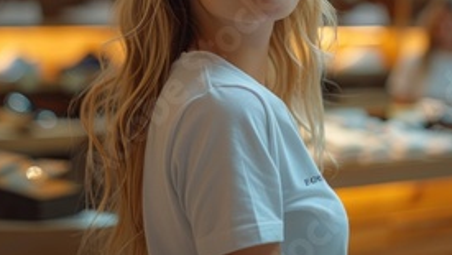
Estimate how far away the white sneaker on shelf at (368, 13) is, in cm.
630.9
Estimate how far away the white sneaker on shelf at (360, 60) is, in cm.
628.5
